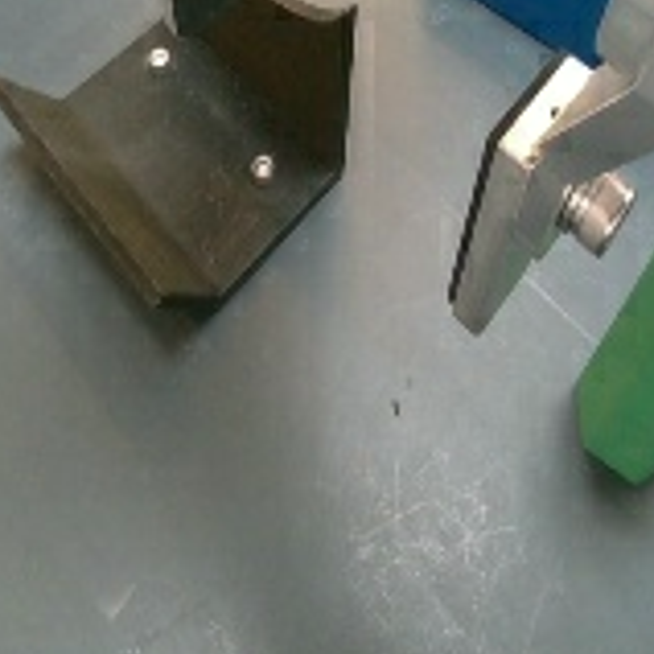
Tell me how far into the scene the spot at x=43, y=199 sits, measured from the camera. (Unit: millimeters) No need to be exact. About 289 mm from the camera.
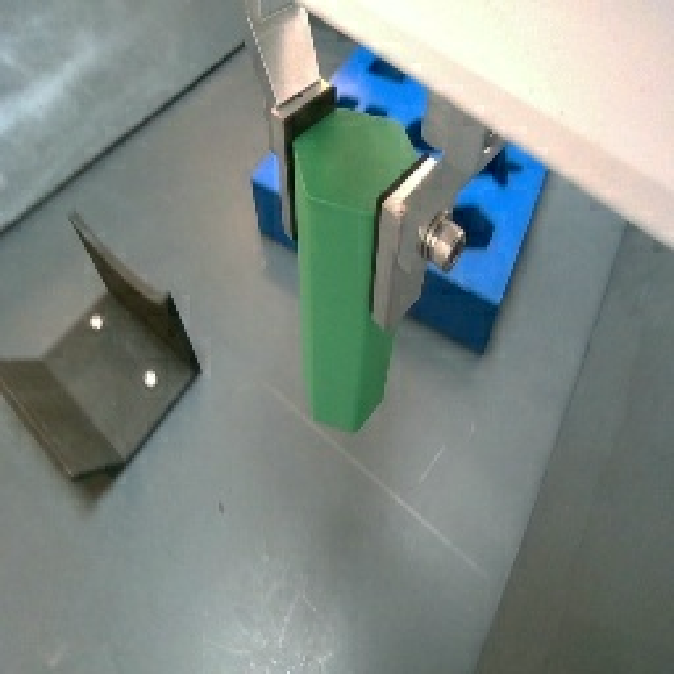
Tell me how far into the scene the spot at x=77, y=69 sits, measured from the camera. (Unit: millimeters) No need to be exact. About 474 mm from the camera.
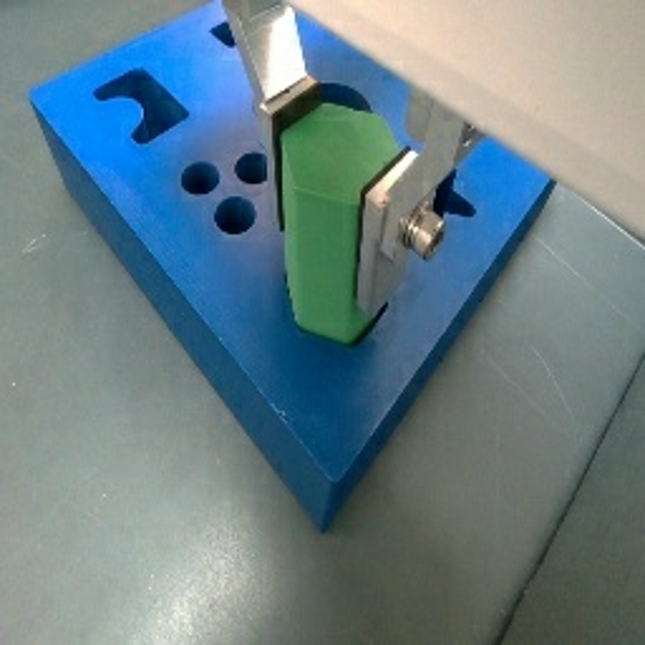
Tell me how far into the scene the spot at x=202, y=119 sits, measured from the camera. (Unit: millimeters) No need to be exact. About 211 mm from the camera.
